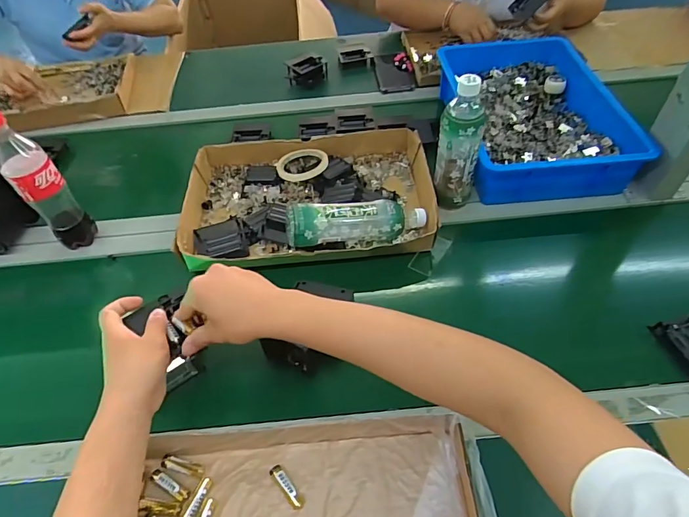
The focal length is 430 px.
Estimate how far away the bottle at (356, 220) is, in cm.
67.3
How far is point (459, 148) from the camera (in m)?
0.630
